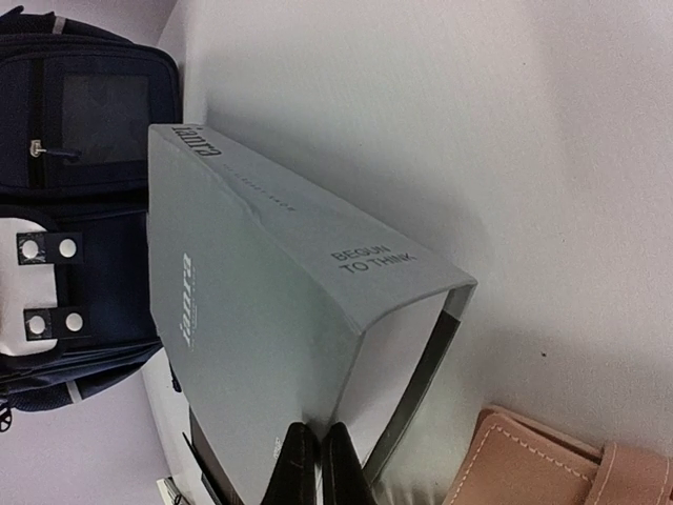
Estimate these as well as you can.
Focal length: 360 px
distance from camera to the spot at pixel column 79, row 448 - 53.4 centimeters
the spot at pixel column 24, row 310–the spot at pixel column 111, row 223 distance - 10.4 centimeters
farther one between the spot at pixel column 24, row 310 and the spot at pixel column 290, row 290 - the spot at pixel column 24, row 310
real distance the spot at pixel column 580, row 135 to the spot at pixel column 290, row 290 - 8.7 centimeters
